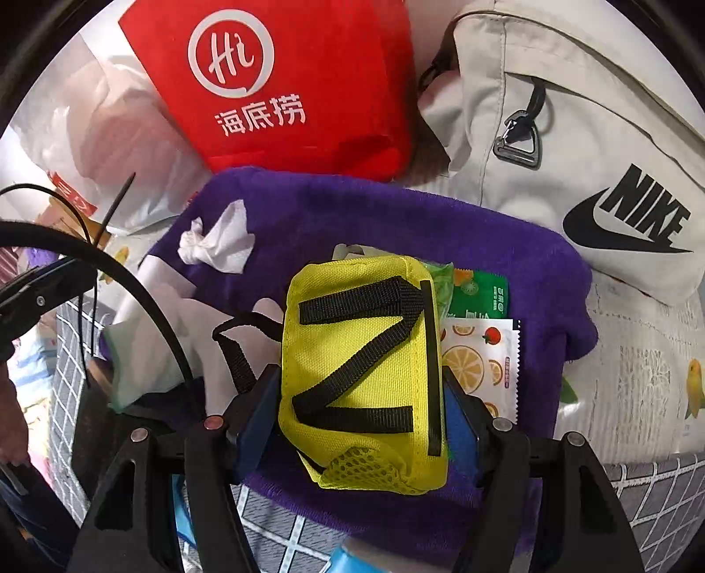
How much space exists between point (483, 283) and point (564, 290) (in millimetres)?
57

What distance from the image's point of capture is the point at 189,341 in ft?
0.471

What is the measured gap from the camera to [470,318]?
155 mm

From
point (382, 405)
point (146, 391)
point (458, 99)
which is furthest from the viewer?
point (458, 99)

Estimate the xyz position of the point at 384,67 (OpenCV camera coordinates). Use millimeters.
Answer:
(17, -151, 128)

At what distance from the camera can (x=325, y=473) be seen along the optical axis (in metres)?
0.090

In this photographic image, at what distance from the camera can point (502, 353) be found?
13.9 centimetres

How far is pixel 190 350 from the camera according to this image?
0.143m

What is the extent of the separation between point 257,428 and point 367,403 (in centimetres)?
4.3

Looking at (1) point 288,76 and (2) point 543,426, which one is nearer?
(2) point 543,426

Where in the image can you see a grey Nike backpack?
(573, 146)

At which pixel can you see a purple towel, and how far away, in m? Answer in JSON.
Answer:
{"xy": [397, 212], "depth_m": 0.191}

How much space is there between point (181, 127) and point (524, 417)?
380 mm

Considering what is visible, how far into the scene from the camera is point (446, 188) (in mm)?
228

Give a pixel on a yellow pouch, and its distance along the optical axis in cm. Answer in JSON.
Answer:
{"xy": [361, 353], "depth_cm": 10.8}

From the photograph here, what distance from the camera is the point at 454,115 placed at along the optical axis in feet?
0.530

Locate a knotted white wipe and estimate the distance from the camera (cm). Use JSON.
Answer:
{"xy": [216, 247], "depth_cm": 20.9}

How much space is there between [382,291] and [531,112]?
15.3 cm

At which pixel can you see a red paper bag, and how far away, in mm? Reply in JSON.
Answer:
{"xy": [282, 79], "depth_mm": 143}

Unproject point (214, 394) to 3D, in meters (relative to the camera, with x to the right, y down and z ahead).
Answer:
(-0.080, 0.053, 0.130)

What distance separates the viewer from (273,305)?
18.1 centimetres

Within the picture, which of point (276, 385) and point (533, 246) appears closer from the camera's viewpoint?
point (276, 385)
